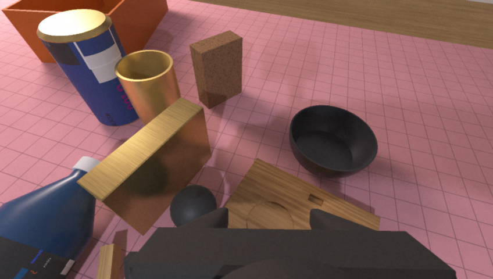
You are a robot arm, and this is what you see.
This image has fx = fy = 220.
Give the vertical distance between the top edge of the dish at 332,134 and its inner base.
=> roughly 0.033 m
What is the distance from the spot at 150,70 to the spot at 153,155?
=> roughly 0.128 m
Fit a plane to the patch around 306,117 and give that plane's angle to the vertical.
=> roughly 15°
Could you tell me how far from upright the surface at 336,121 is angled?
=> roughly 19°
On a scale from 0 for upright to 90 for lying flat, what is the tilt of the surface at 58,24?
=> roughly 90°
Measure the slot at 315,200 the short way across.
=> roughly 0.008 m
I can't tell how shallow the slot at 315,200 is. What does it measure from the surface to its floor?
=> roughly 0.004 m
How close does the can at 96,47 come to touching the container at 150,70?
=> roughly 0.016 m
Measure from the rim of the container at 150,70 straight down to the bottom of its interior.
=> roughly 0.088 m
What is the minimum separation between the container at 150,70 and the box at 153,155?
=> roughly 0.022 m
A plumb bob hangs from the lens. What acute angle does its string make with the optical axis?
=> roughly 39°
